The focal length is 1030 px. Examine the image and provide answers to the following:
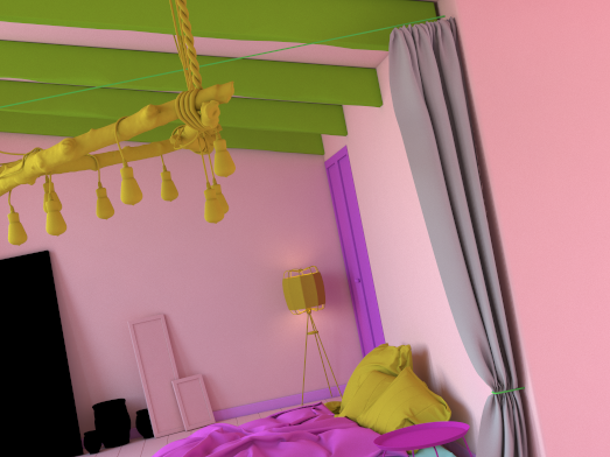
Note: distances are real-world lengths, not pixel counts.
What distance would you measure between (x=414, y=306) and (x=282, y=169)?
372cm

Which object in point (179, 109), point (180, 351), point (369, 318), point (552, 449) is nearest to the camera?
point (179, 109)

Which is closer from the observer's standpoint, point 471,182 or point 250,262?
point 471,182

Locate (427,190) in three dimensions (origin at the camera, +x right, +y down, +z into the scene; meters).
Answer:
(0.66, -0.20, 5.61)

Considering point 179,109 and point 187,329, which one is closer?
point 179,109

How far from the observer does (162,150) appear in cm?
588

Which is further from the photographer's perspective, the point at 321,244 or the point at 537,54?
the point at 321,244

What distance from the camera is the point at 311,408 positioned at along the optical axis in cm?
837

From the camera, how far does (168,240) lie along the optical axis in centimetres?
1131

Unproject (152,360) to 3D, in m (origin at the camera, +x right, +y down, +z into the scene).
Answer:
(-1.65, 1.43, 11.08)

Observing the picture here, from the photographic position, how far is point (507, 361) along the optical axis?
5.65 meters

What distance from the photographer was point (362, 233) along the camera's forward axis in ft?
32.5

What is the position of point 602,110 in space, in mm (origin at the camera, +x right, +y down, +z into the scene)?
(1576, -627, 5593)

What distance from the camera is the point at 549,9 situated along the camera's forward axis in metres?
5.58

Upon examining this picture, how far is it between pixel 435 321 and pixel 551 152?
2.24m

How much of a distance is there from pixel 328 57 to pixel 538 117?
7.74 feet

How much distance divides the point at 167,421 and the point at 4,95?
3.89 metres

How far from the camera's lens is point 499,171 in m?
5.52

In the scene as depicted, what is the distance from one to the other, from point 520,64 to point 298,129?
423cm

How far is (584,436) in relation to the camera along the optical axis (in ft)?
18.1

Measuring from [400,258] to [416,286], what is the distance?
1.56ft

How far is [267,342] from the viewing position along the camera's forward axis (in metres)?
11.4

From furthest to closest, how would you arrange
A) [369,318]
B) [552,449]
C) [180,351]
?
1. [180,351]
2. [369,318]
3. [552,449]
